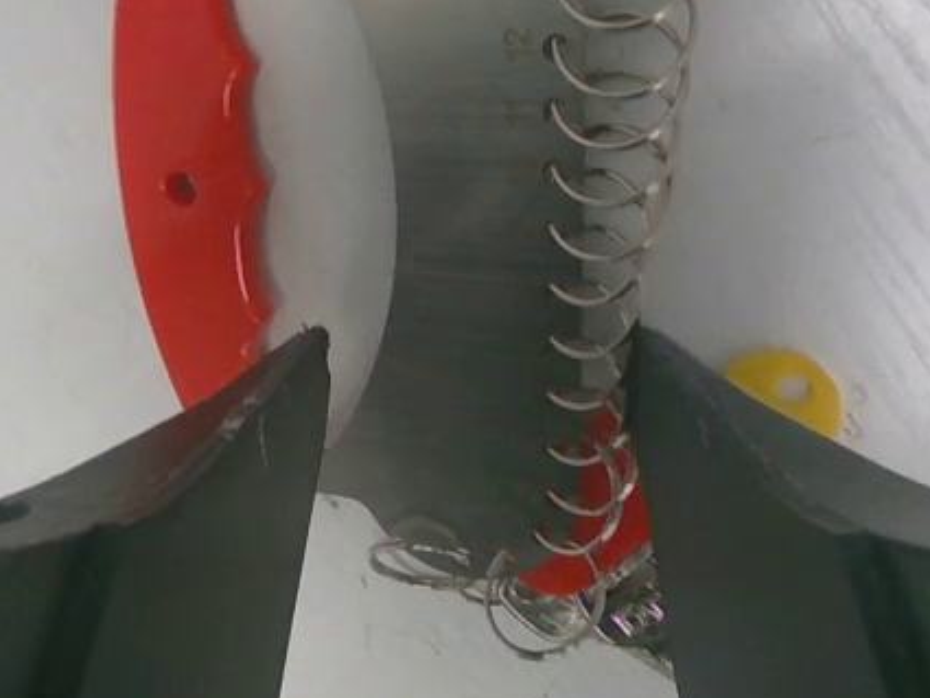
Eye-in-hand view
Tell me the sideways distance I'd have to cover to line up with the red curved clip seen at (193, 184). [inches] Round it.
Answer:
2 left
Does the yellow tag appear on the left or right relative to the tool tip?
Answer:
right
